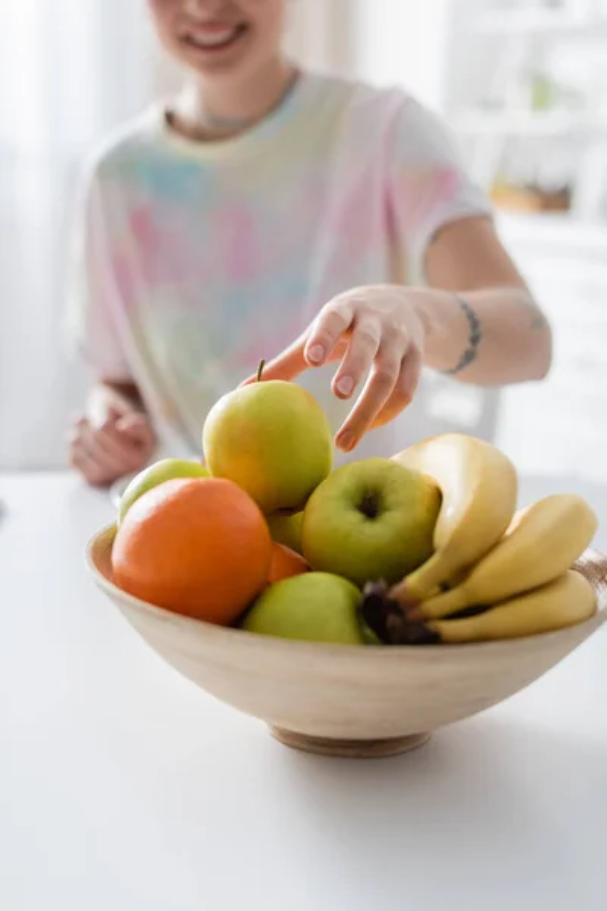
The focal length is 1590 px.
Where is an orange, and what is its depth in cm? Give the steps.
Pixel: (194, 548)
Edges: (116, 541), (270, 557)
Apparent size = √((270 − 116)² + (557 − 541)²) = 155 px
True size ≈ 8.1 cm
Depth = focal length × true size / apparent size = 1590 × 8.1 / 155 = 83.1 cm
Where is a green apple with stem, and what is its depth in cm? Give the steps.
Pixel: (270, 442)
Edges: (225, 395), (314, 489)
Apparent size = √((314 − 225)² + (489 − 395)²) = 129 px
True size ≈ 7.4 cm
Depth = focal length × true size / apparent size = 1590 × 7.4 / 129 = 91.2 cm
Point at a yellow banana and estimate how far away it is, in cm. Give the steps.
Pixel: (524, 556)
Edges: (427, 618), (591, 509)
Apparent size = √((591 − 427)² + (618 − 509)²) = 197 px
True size ≈ 10.1 cm
Depth = focal length × true size / apparent size = 1590 × 10.1 / 197 = 81.5 cm
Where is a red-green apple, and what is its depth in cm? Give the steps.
Pixel: (371, 521)
Edges: (302, 547), (440, 497)
Apparent size = √((440 − 302)² + (547 − 497)²) = 147 px
True size ≈ 7.8 cm
Depth = focal length × true size / apparent size = 1590 × 7.8 / 147 = 84.4 cm
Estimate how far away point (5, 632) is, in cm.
106.6
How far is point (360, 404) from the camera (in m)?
0.940
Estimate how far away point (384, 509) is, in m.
0.851
